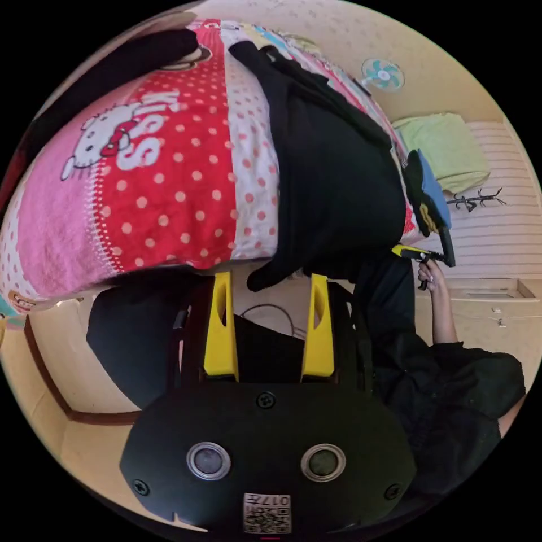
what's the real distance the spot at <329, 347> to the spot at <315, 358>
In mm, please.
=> The distance is about 9 millimeters.
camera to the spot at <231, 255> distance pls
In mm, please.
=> The spot at <231, 255> sits about 173 millimeters away.
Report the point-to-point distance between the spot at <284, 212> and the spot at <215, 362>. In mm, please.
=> Best guess: 158 millimeters.
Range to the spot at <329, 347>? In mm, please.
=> 70 millimeters or so.
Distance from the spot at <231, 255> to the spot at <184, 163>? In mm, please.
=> I get 104 millimeters.
